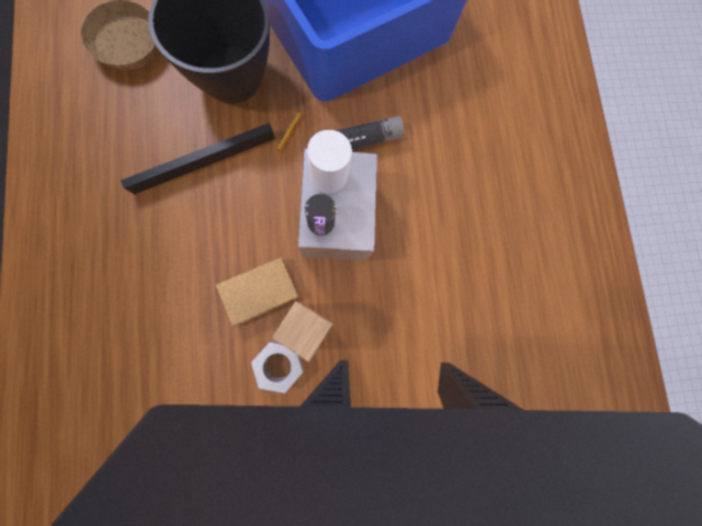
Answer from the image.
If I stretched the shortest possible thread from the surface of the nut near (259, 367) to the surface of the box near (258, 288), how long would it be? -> 2.7 centimetres
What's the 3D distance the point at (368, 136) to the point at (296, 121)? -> 7.5 centimetres
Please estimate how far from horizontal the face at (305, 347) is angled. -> 0°
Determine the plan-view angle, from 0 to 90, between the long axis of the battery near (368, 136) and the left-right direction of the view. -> 16°
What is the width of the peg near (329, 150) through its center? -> 3.1 centimetres
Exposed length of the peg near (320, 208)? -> 3.5 centimetres
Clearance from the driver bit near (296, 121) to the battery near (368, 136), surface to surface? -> 3.7 centimetres
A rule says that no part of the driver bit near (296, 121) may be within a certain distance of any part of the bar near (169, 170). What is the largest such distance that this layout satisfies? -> 0.7 centimetres
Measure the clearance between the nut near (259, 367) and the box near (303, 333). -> 0.5 centimetres
